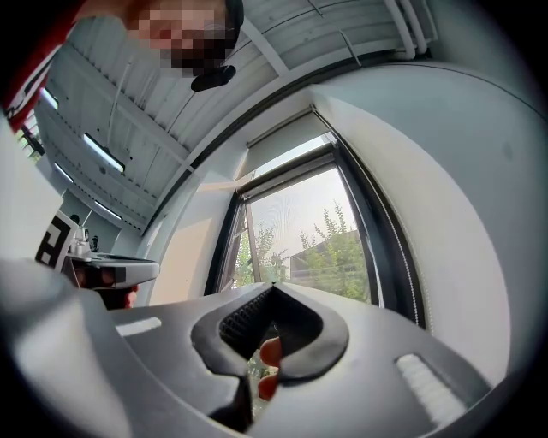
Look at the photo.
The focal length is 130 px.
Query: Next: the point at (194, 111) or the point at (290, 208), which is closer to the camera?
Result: the point at (290, 208)
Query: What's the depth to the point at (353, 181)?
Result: about 43.5 centimeters
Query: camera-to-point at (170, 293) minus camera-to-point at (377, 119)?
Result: about 22.9 centimeters
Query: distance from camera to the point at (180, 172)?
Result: about 172.8 centimeters
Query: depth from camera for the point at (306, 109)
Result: about 92.7 centimeters
